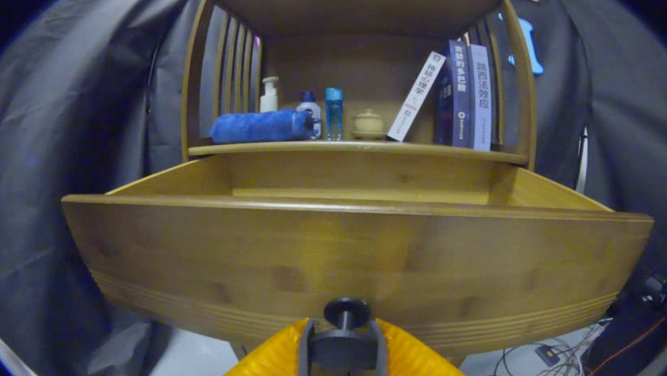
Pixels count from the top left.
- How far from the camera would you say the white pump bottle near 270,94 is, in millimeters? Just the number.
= 610
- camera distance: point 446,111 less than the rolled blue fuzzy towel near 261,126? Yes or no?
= No
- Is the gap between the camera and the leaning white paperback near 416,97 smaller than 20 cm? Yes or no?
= No
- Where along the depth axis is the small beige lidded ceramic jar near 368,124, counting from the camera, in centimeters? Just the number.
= 58.3
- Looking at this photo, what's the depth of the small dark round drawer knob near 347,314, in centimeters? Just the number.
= 13.4
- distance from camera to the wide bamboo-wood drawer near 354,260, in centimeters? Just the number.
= 13.8
